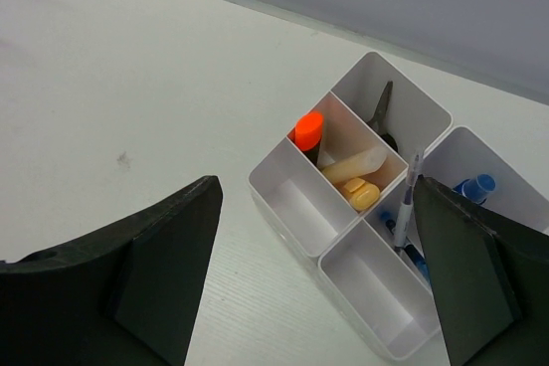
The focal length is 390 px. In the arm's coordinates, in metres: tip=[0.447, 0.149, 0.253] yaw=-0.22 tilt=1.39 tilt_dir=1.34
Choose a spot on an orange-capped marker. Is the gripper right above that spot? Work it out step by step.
Orange-capped marker: pixel (308, 131)
Spot straight below the gripper: (304, 289)
Error right in the image ~ 0.001 m
Error up in the image ~ 0.106 m
Image right, in the arm's axes = (cos(yaw), sin(yaw)) = (cos(-0.22), sin(-0.22)) = (0.976, -0.218)
Image up, in the arm's axes = (-sin(yaw), cos(yaw)) = (0.218, 0.976)
Move = error right * image right + error up * image up = 0.001 * (0.976, -0.218) + 0.106 * (0.218, 0.976) = (0.024, 0.103) m
Target = tip + move = (0.447, 0.149) + (0.024, 0.103) = (0.471, 0.252) m
Length of the move = sqrt(0.024**2 + 0.103**2) = 0.106 m
Lined up (within 0.02 m)? 0.106 >= 0.02, so no
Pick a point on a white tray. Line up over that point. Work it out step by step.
White tray: pixel (261, 181)
Spot straight below the gripper: (304, 289)
Error right in the image ~ -0.042 m
Error up in the image ~ 0.087 m
Image right, in the arm's axes = (cos(yaw), sin(yaw)) = (cos(-0.22), sin(-0.22)) = (0.976, -0.218)
Image up, in the arm's axes = (-sin(yaw), cos(yaw)) = (0.218, 0.976)
Move = error right * image right + error up * image up = -0.042 * (0.976, -0.218) + 0.087 * (0.218, 0.976) = (-0.022, 0.094) m
Target = tip + move = (0.447, 0.149) + (-0.022, 0.094) = (0.425, 0.243) m
Length of the move = sqrt((-0.022)**2 + 0.094**2) = 0.097 m
Lined up already (within 0.02 m)? 0.097 >= 0.02, so no
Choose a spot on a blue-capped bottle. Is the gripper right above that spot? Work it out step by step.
Blue-capped bottle: pixel (475, 188)
Spot straight below the gripper: (304, 289)
Error right in the image ~ 0.122 m
Error up in the image ~ 0.050 m
Image right, in the arm's axes = (cos(yaw), sin(yaw)) = (cos(-0.22), sin(-0.22)) = (0.976, -0.218)
Image up, in the arm's axes = (-sin(yaw), cos(yaw)) = (0.218, 0.976)
Move = error right * image right + error up * image up = 0.122 * (0.976, -0.218) + 0.050 * (0.218, 0.976) = (0.130, 0.022) m
Target = tip + move = (0.447, 0.149) + (0.130, 0.022) = (0.577, 0.171) m
Length of the move = sqrt(0.130**2 + 0.022**2) = 0.132 m
Lined up (within 0.02 m)? 0.132 >= 0.02, so no
